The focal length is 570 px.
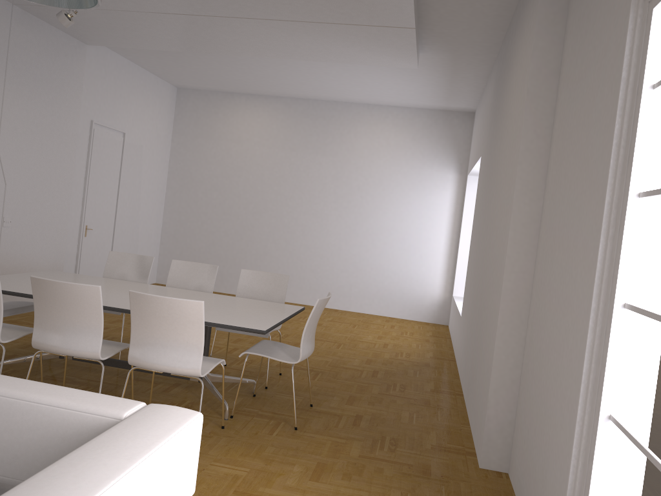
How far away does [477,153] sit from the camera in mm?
7554

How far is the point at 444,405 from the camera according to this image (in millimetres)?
4969

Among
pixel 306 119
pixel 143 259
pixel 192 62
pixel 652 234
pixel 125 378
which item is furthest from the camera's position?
pixel 306 119

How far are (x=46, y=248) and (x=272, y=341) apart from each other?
154 inches

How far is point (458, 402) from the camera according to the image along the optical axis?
16.8ft

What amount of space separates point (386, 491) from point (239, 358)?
2.82m

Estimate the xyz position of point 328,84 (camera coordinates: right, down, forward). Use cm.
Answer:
(-2, -227, 855)

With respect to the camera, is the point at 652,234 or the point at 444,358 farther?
the point at 444,358

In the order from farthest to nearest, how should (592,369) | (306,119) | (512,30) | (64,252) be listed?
(306,119)
(64,252)
(512,30)
(592,369)

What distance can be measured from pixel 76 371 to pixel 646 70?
4.53m

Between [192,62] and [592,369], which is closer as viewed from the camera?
[592,369]

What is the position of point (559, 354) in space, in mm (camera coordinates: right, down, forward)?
(1105, 571, 2764)

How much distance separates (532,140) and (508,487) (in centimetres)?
215

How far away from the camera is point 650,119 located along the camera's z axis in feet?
6.78

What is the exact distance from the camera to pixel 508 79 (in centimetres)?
486

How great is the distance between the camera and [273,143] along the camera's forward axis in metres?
9.88

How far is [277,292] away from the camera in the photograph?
5.31 metres

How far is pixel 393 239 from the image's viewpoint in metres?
9.54

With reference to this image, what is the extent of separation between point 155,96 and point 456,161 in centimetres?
506

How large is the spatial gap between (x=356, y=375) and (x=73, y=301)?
297 centimetres

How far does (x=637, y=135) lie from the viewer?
2.08 metres

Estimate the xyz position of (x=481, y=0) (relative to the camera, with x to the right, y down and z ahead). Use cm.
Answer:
(129, -201, 490)
